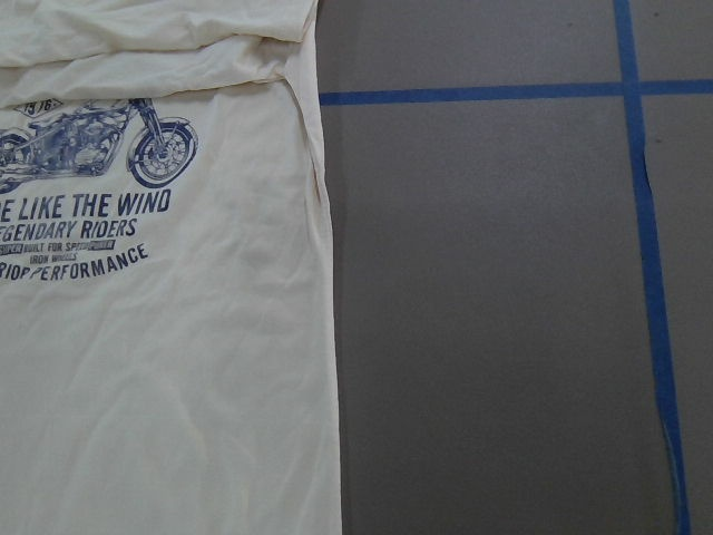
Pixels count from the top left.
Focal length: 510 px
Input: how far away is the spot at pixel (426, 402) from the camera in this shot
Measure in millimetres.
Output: The depth is 279 millimetres.
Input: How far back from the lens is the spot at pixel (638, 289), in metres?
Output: Its depth is about 0.282 metres.
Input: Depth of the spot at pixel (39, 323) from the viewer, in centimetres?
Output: Roughly 31.8 centimetres.
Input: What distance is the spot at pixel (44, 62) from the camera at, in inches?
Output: That's 15.3 inches.
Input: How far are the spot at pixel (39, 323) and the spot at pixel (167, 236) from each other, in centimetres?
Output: Around 9.4 centimetres, point to point.
